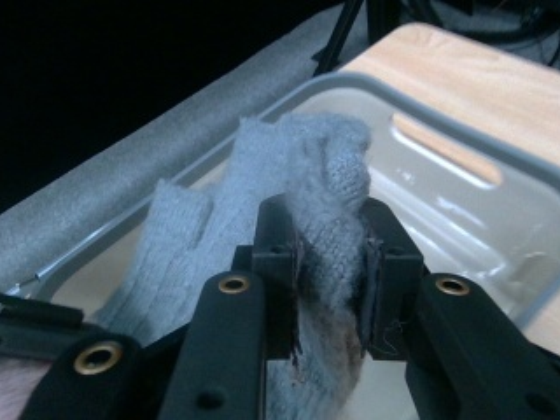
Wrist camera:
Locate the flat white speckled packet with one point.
not found
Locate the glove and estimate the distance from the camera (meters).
324,165, 0.103 m
